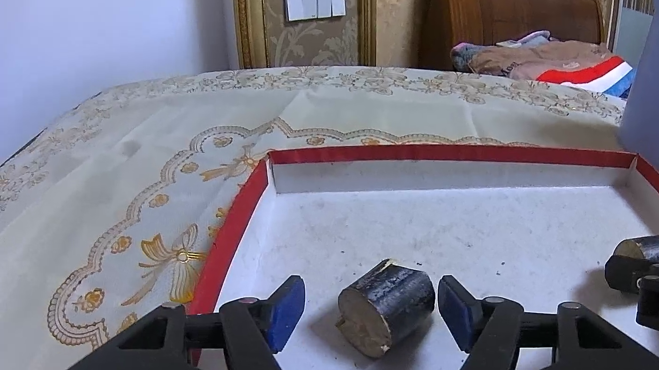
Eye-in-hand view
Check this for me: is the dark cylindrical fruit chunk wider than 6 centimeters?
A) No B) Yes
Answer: A) No
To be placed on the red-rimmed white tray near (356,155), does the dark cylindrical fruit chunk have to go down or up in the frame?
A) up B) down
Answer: A) up
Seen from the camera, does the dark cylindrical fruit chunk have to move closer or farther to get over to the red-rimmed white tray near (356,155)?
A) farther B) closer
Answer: A) farther
